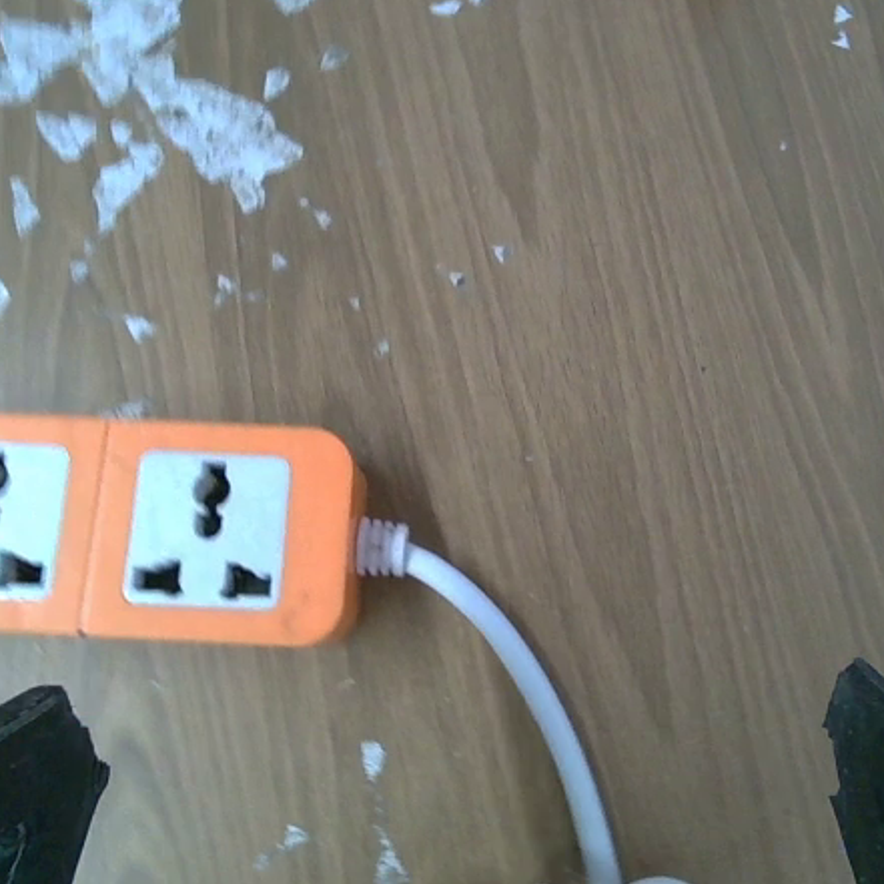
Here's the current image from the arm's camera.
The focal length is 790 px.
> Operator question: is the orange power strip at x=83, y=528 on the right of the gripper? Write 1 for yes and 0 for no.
0
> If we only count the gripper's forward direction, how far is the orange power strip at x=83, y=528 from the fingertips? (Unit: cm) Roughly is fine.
8
